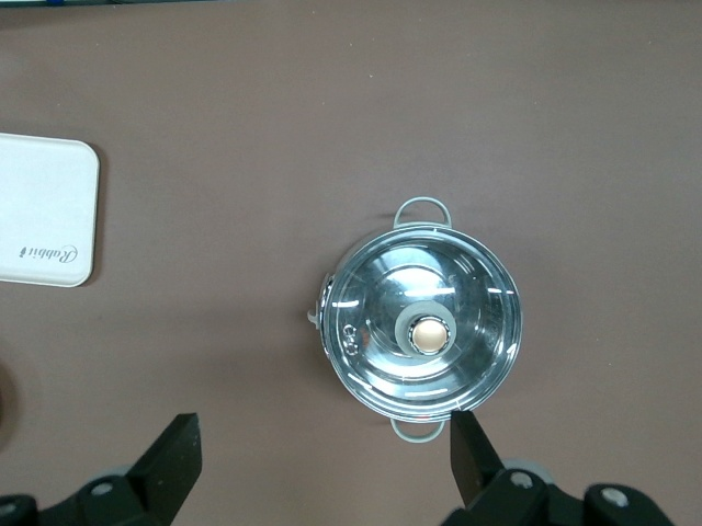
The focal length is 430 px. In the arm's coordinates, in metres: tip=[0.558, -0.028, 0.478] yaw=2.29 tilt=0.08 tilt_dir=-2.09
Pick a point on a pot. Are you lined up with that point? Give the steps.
Pot: pixel (415, 317)
Going straight down, the gripper lands at: (351, 297)
Gap right in the picture ≈ 0.073 m
Gap up in the picture ≈ -0.011 m
Picture right, in the arm's axes = (cos(yaw), sin(yaw)) = (cos(2.29), sin(2.29)) = (-0.659, 0.752)
Picture up, in the arm's axes = (-sin(yaw), cos(yaw)) = (-0.752, -0.659)
Move = gap right * picture right + gap up * picture up = 0.073 * (-0.659, 0.752) + (-0.011) * (-0.752, -0.659) = (-0.040, 0.062) m
New position = tip + move = (0.558, -0.028) + (-0.040, 0.062) = (0.518, 0.034) m
Length of the move = sqrt((-0.040)^2 + 0.062^2) = 0.074 m
Lined up (within 0.02 m)? 0.074 >= 0.02, so no
